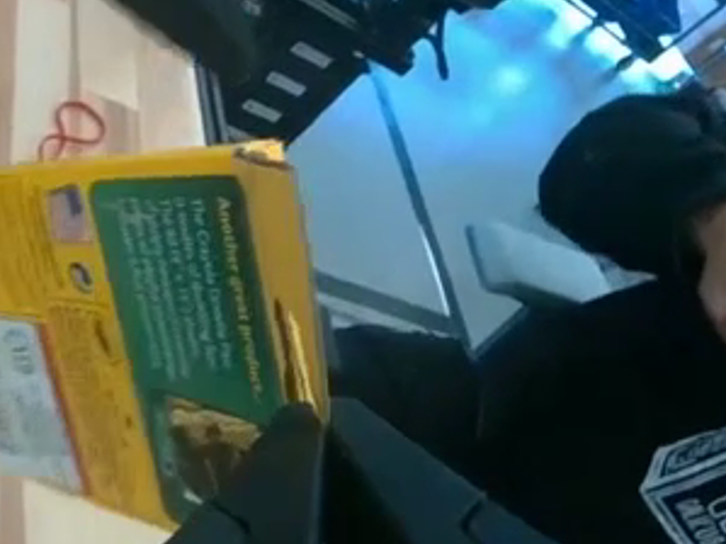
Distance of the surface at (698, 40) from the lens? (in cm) 505.4 centimetres, roughly.
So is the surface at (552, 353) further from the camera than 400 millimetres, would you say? Yes.
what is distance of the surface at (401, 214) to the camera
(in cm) Roughly 255.4 centimetres.
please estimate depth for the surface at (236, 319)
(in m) That's 0.114 metres.
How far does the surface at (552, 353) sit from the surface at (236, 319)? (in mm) Around 789 millimetres.
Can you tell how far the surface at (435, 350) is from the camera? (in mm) Approximately 898 millimetres.
